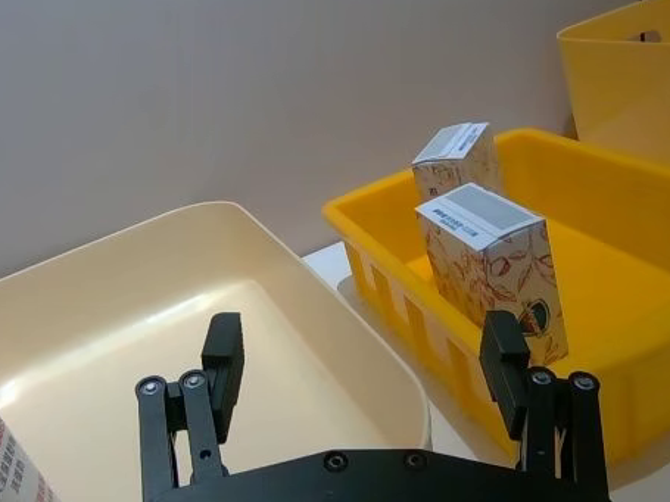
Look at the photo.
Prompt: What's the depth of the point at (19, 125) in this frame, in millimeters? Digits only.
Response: 404

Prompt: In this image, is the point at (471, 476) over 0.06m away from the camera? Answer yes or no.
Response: yes

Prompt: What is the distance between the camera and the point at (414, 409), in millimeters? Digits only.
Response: 237

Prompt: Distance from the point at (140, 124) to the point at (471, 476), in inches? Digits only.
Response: 15.0

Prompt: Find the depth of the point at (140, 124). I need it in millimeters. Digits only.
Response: 431

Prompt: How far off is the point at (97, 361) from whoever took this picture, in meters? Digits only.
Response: 0.443

